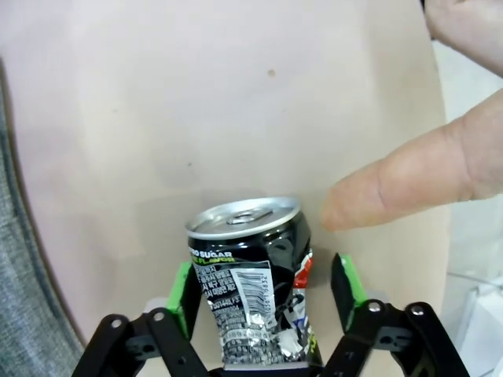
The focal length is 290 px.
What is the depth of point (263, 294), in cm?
10.7
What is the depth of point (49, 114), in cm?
14.5
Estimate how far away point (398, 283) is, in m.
0.153
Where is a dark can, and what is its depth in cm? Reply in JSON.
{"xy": [250, 249], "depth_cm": 10.2}
